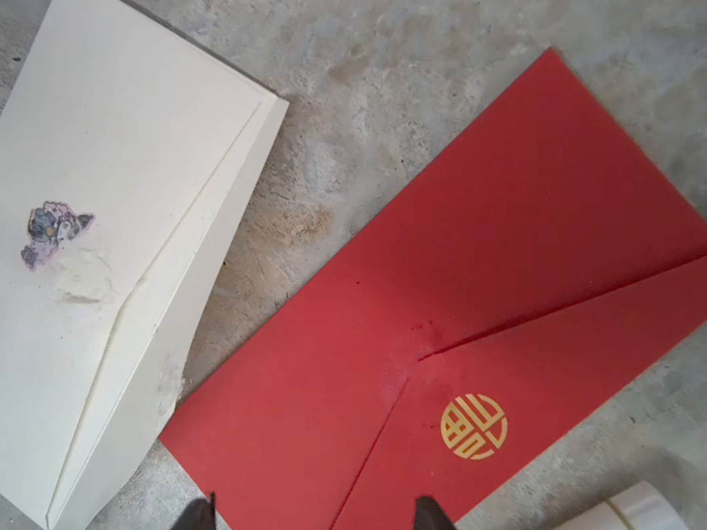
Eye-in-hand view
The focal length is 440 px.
Does the white envelope at (133, 136) lie to the right of the claw here? Yes or no?
=> no
The spot occupied by the gold emblem at (473, 426) is where the red envelope at (539, 265) needs to end up; what move in the camera's left/right, up/down and forward/back directions gets it there?
=> left: 2.4 cm; down: 6.0 cm; forward: 0.5 cm
Please indicate whether the small purple sticker is to the left or right of the robot's gripper in the image.
=> left
Which vertical direction in the frame gets the white envelope at (133, 136) over to the red envelope at (539, 265)?
=> down
which way vertically in the image should the gripper go to back away from the small purple sticker, down or up?
=> down
